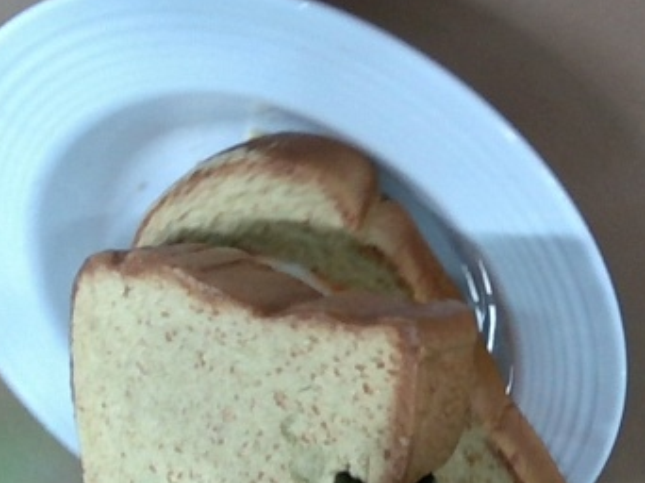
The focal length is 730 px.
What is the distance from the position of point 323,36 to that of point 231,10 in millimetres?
22

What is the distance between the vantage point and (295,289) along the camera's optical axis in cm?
17.0

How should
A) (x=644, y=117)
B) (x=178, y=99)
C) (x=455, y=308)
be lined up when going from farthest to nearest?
(x=178, y=99)
(x=644, y=117)
(x=455, y=308)

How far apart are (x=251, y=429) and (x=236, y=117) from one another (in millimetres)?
81

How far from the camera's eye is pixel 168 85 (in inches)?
7.55

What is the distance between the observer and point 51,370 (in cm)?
26.0

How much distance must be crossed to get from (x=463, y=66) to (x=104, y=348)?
0.392ft

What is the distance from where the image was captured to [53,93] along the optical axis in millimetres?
201

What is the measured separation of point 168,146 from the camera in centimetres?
21.4

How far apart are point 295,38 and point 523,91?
60 millimetres

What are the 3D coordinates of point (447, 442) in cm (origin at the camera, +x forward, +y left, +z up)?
(15.2, -2.7, -4.2)

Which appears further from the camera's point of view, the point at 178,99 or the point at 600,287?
the point at 178,99

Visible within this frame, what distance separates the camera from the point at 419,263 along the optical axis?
18.4 centimetres

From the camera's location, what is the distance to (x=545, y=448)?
18.7 cm

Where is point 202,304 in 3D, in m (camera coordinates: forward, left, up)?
(0.171, 0.026, -0.014)

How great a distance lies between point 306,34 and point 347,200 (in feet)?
0.135

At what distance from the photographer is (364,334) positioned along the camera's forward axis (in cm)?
14.1

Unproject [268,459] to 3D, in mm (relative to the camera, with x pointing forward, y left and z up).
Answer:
(165, 11, -48)

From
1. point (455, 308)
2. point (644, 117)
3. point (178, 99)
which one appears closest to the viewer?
point (455, 308)

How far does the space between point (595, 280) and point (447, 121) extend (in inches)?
2.06

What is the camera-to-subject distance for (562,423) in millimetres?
195

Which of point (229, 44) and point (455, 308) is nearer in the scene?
point (455, 308)
